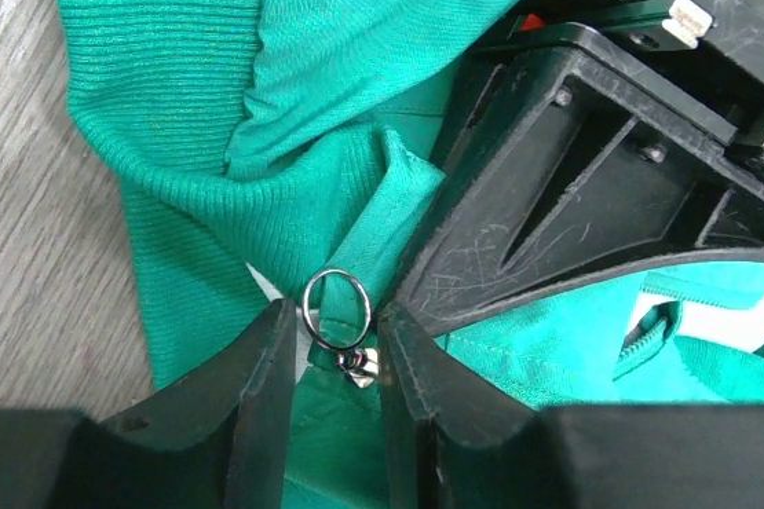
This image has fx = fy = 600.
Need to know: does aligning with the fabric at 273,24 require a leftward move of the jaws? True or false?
True
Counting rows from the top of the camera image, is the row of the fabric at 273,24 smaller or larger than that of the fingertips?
Smaller
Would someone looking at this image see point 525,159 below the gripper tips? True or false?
False
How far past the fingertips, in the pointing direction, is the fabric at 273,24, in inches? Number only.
1.6
